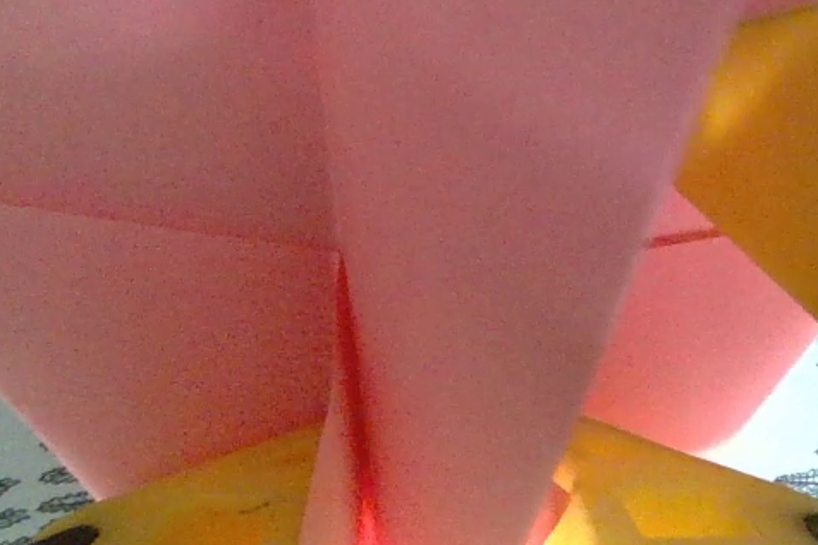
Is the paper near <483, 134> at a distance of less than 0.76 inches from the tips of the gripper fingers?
no
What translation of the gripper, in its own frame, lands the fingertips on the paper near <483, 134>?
right: 0.2 inches, up: 1.7 inches, forward: 0.4 inches
